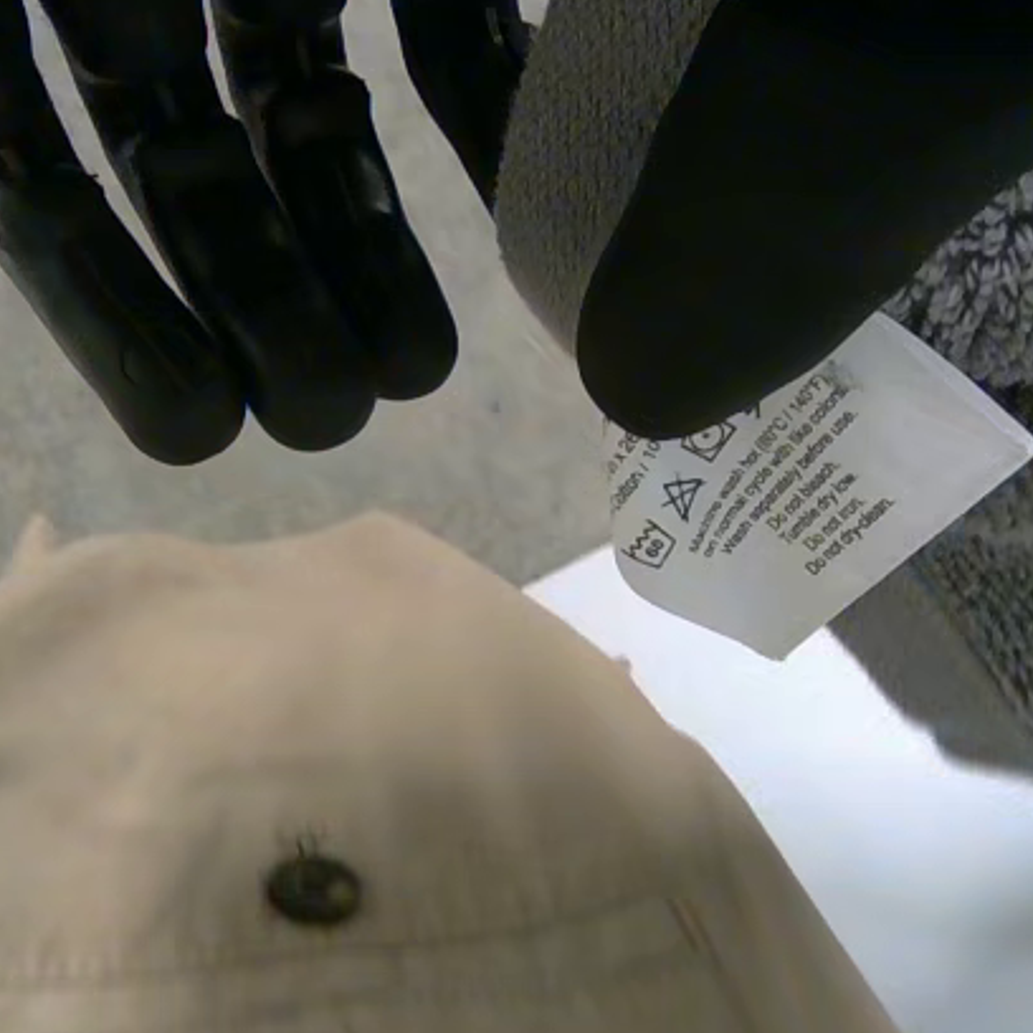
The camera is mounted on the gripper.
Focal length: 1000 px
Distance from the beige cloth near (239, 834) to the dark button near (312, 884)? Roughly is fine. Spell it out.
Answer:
Two centimetres.
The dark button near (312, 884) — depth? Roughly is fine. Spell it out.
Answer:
Seventeen centimetres.
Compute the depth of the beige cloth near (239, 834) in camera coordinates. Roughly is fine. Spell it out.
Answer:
Eighteen centimetres.
